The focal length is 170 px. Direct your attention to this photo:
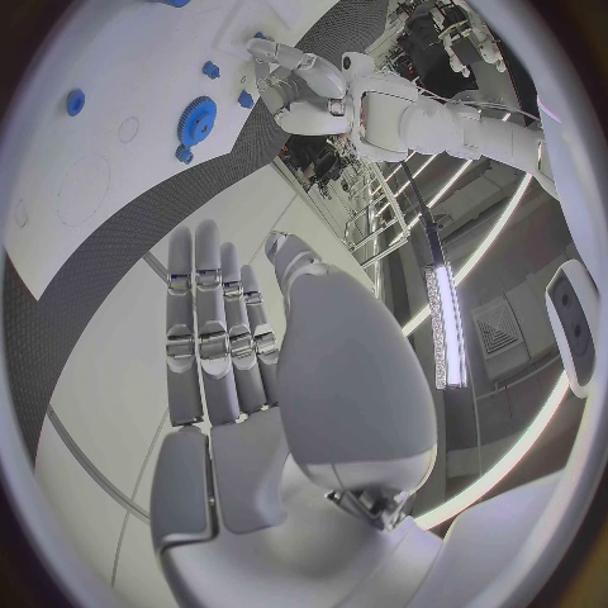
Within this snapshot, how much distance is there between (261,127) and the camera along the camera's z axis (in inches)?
12.14

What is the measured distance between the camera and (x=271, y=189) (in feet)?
3.522

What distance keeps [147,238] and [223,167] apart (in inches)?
7.86

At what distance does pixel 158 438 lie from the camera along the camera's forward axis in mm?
704

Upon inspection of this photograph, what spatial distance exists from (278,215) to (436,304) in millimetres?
1090

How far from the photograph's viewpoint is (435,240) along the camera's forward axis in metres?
0.558

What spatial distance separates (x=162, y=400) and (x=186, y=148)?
1.109m

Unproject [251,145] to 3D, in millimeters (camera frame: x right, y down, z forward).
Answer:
(-114, -311, 342)

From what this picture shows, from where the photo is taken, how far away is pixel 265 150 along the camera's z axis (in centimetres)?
44.7

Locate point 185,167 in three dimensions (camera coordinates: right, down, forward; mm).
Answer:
(-167, -162, 191)

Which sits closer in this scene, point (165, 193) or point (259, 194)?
point (165, 193)

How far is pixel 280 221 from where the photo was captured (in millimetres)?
1204

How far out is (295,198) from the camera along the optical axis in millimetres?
1168

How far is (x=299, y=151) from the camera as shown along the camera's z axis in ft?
4.813

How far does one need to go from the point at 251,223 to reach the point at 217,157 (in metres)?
0.893

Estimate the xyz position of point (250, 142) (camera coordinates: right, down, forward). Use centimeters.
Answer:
(-11.2, -30.2, 32.4)

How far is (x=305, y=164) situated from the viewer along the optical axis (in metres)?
1.522

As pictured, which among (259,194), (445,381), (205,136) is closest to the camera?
(205,136)

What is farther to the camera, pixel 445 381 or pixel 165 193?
pixel 445 381

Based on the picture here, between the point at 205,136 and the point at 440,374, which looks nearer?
the point at 205,136

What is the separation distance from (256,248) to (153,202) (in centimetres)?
107.9

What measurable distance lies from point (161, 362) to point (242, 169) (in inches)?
35.15

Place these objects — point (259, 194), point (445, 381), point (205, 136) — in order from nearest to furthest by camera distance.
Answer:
1. point (205, 136)
2. point (445, 381)
3. point (259, 194)
